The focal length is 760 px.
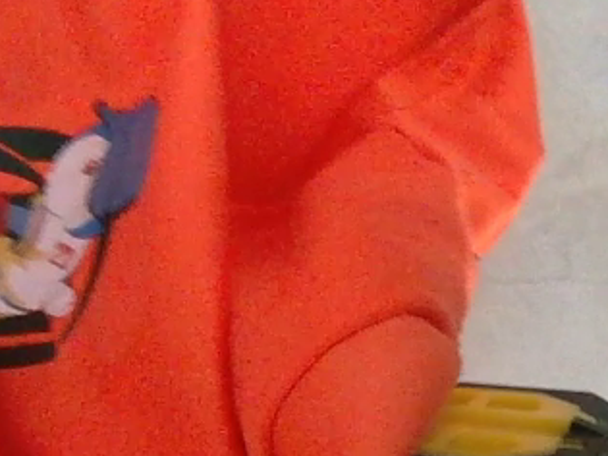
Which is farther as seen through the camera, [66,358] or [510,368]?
[510,368]

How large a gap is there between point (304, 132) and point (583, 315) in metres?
0.137

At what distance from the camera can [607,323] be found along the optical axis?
0.291m

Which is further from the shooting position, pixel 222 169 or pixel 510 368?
pixel 510 368

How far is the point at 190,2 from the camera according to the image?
0.668 feet

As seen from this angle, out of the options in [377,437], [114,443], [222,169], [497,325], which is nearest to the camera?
[377,437]

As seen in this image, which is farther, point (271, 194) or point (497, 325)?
point (497, 325)

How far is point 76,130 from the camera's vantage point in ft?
0.611

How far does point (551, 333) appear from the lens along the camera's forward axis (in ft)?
0.912

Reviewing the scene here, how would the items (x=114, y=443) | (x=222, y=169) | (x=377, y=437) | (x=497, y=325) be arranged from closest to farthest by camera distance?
1. (x=377, y=437)
2. (x=114, y=443)
3. (x=222, y=169)
4. (x=497, y=325)

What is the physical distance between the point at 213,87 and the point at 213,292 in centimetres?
5.5

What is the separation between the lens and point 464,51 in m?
0.243

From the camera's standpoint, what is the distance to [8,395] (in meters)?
0.177

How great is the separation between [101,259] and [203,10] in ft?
0.234

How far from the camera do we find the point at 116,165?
189 mm

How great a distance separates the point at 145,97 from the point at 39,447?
0.292 ft

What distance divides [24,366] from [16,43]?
7.6 cm

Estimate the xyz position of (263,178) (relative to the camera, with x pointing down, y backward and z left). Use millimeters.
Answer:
(-14, -218, 11)

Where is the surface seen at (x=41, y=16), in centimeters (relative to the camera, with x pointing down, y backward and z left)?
(-5.0, -18.7, 6.3)

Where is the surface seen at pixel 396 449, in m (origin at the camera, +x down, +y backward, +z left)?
(0.028, -0.093, -0.012)

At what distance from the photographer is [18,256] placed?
17.9 cm

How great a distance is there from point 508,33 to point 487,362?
0.112 m

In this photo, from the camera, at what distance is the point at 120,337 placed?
0.601 feet
